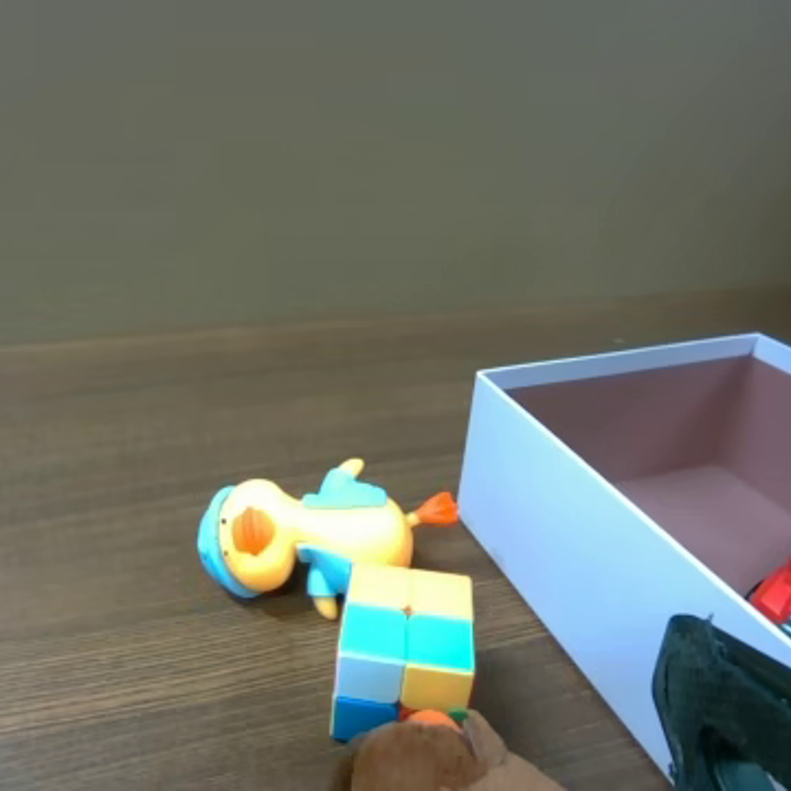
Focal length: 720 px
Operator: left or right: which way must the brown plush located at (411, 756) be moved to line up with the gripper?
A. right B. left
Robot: B. left
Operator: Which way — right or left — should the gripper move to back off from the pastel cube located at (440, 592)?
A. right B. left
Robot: B. left
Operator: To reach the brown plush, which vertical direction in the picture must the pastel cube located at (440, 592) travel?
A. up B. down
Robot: B. down
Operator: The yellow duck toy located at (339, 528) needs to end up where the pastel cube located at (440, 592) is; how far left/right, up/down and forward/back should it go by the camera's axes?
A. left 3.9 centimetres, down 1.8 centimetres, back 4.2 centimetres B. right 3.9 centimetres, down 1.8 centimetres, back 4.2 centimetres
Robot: B. right 3.9 centimetres, down 1.8 centimetres, back 4.2 centimetres
